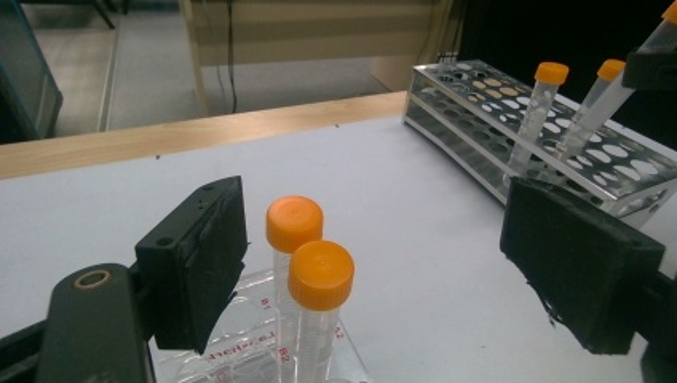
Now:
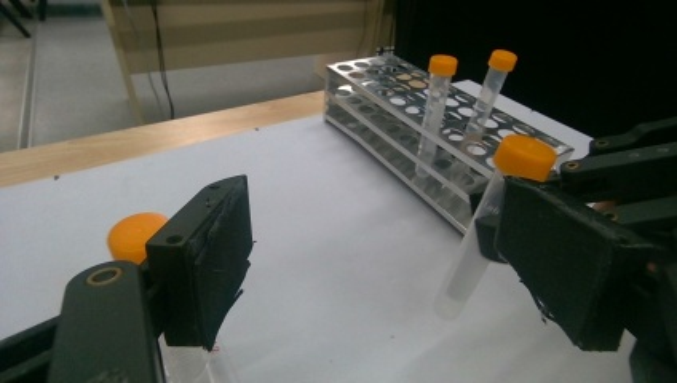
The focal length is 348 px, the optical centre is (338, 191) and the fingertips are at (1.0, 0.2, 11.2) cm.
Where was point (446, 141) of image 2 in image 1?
[546, 151]
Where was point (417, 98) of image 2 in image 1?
[503, 105]
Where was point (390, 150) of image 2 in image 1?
[474, 157]
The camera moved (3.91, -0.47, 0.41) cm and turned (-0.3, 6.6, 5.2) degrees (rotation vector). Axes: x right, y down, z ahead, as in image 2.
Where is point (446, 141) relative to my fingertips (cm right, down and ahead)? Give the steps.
Same point in image 1: (546, 151)
Lens distortion: small
With the camera's turn undone = (546, 151) rotated by (0.3, -6.6, -5.2) degrees = (491, 136)
Parallax in x = 491 - 446 = 45 px
Pixels from centre = 491 - 338 = 153 px
Depth = (focal length * move right - pixels from centre * move ahead) / parallax = (348 * 3.91 - 153 * 0.41) / 45 = (1360.68 - 62.73) / 45 = 1297.95 / 45 = 28.8 cm
Right of the camera = (x - centre x) * depth / focal length = (446 - 338) * 28.8 / 348 = 8.9 cm
Down from the camera = (y - centre y) * depth / focal length = (141 - 191) * 28.8 / 348 = -4.1 cm
From the fingertips = (right, down, depth) - fingertips = (8.9, -4.1, 28.8) - (1.0, 0.2, 11.2) = (7.9, -4.3, 17.6) cm
Between the fingers? no
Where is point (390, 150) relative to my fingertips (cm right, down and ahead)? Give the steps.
Same point in image 1: (474, 157)
Lens distortion: small
With the camera's turn undone = (474, 157) rotated by (0.3, -6.6, -5.2) degrees = (426, 146)
Parallax in x = 426 - 390 = 36 px
Pixels from centre = 426 - 338 = 88 px
Depth = (focal length * move right - pixels from centre * move ahead) / parallax = (348 * 3.91 - 88 * 0.41) / 36 = (1360.68 - 36.08) / 36 = 1324.6 / 36 = 36.8 cm
Right of the camera = (x - centre x) * depth / focal length = (390 - 338) * 36.8 / 348 = 5.5 cm
Down from the camera = (y - centre y) * depth / focal length = (150 - 191) * 36.8 / 348 = -4.3 cm
From the fingertips = (right, down, depth) - fingertips = (5.5, -4.3, 36.8) - (1.0, 0.2, 11.2) = (4.5, -4.5, 25.6) cm
Between the fingers? no
